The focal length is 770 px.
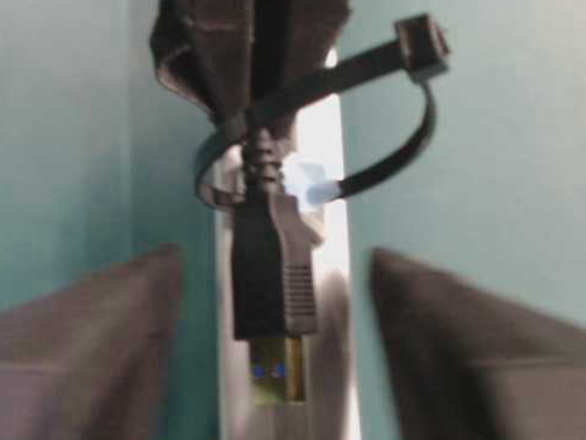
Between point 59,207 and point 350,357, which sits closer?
point 350,357

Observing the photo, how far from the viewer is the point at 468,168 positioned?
8.49 inches

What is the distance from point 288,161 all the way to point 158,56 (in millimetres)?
41

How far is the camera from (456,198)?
21.3 centimetres

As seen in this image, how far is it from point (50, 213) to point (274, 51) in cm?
8.2

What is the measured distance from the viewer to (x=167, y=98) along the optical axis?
208mm

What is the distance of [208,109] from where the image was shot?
15.2 cm

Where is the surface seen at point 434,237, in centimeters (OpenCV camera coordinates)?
(3.8, 0.5, 20.9)

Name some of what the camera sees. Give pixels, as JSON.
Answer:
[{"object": "plug", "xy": [271, 277]}]

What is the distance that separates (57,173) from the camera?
199mm

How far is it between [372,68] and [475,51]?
12.8cm

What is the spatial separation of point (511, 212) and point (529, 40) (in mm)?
53

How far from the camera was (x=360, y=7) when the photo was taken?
0.736 feet

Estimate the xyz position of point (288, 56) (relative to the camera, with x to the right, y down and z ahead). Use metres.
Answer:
(-0.001, -0.031, 0.146)

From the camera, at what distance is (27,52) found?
0.206 metres

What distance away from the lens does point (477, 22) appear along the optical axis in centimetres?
22.8

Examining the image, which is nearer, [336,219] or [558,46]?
[336,219]

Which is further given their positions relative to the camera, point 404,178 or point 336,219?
point 404,178
